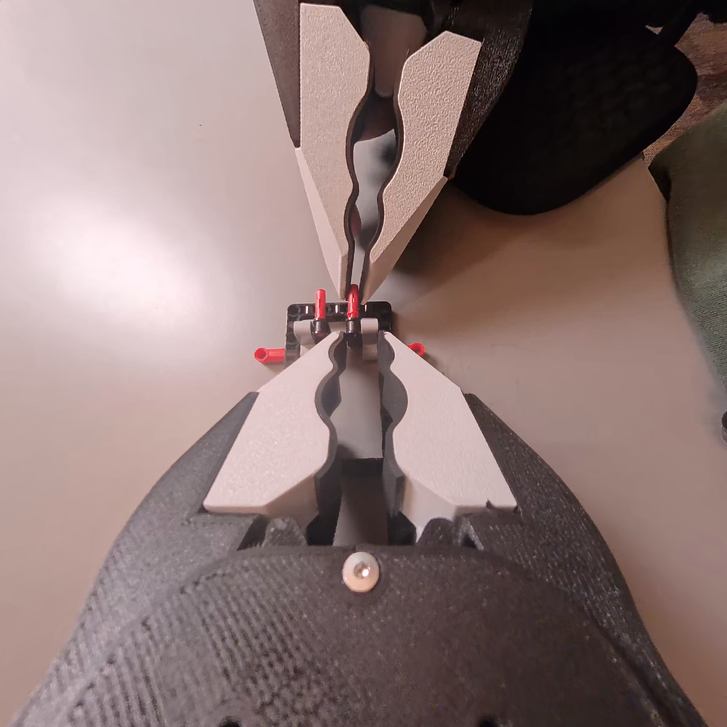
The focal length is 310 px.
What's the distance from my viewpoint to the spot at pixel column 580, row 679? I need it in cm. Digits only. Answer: 4.0
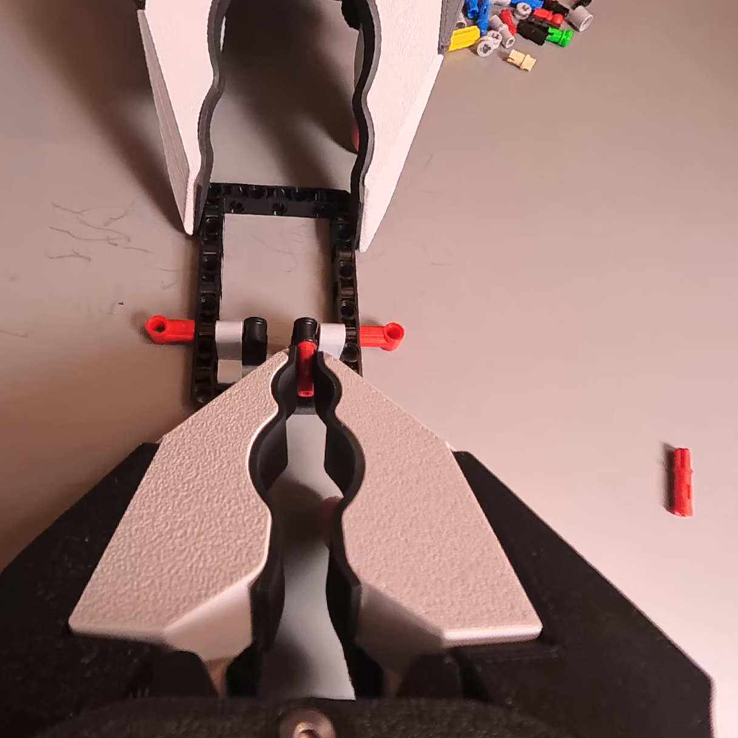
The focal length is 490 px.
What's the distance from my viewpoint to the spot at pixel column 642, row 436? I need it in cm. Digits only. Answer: 18.9
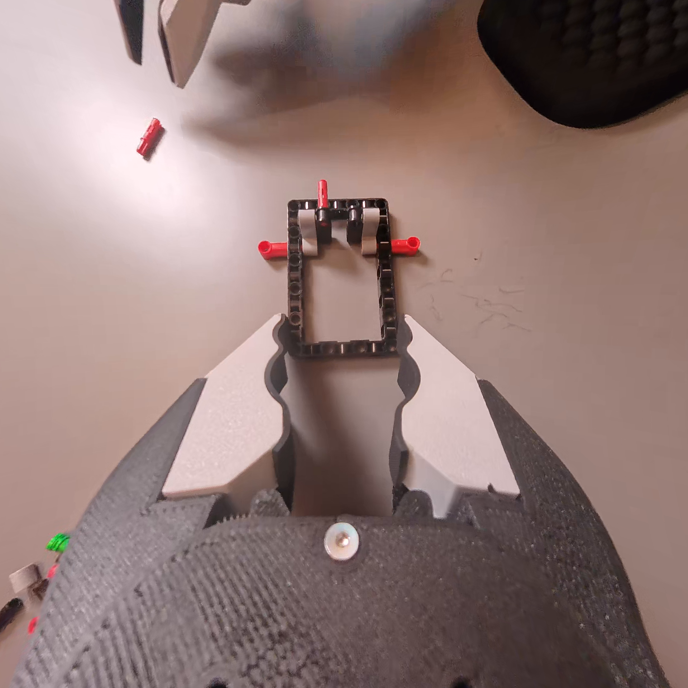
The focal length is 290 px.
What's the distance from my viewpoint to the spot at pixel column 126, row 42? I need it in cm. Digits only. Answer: 14.8
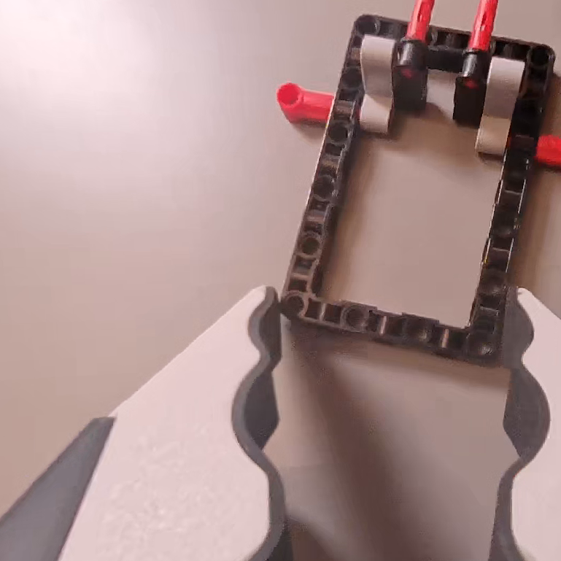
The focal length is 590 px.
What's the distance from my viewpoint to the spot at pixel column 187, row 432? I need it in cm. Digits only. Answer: 9.2
